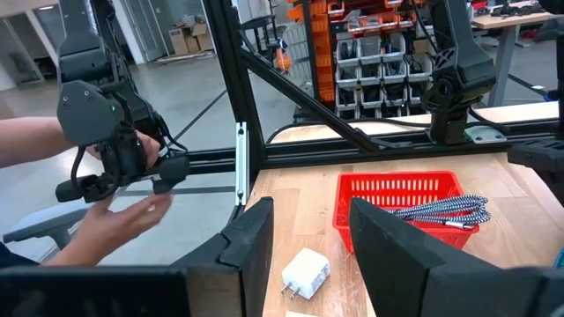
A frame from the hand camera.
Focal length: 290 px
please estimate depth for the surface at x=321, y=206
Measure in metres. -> 0.46
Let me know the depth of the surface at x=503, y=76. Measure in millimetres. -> 2102
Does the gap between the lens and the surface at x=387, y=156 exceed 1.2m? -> no
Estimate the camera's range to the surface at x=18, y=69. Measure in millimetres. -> 4890
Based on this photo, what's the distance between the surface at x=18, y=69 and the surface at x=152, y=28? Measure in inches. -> 92
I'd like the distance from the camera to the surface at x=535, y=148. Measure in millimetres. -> 304
